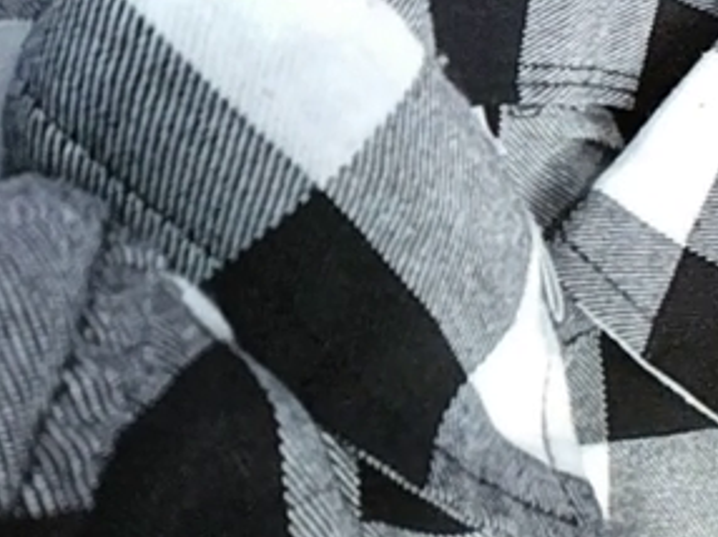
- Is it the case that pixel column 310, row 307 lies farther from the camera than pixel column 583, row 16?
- No
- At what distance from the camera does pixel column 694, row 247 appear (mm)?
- 155 mm
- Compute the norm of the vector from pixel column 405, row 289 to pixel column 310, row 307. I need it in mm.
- 12 mm
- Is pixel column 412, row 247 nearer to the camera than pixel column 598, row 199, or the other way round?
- Pixel column 412, row 247
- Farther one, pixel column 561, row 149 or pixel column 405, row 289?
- Pixel column 561, row 149
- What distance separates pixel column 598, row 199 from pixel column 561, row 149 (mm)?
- 12 mm
